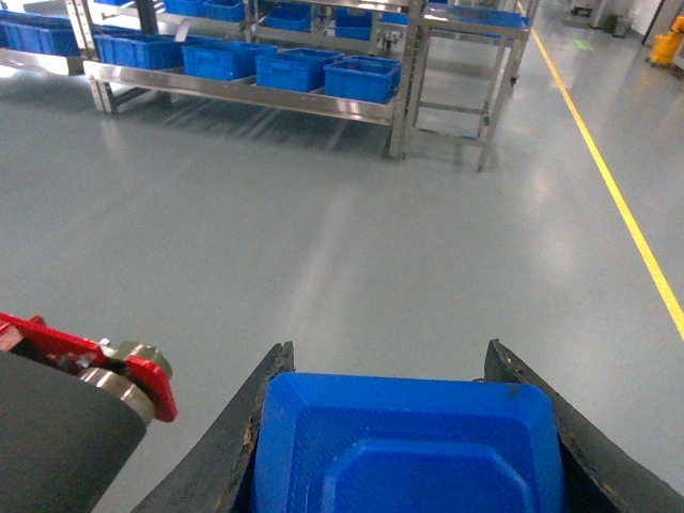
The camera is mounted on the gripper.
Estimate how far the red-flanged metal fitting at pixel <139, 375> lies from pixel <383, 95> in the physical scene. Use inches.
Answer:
My estimate is 86.1in.
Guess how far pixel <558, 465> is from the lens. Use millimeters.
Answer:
Pixel <558, 465> sits about 64mm away.
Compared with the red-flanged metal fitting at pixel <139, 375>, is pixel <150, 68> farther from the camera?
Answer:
yes
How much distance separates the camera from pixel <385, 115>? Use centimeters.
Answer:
It's 235.8cm away.
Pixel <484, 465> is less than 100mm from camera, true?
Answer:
yes
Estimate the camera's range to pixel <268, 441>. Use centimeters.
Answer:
I'd estimate 6.9cm.
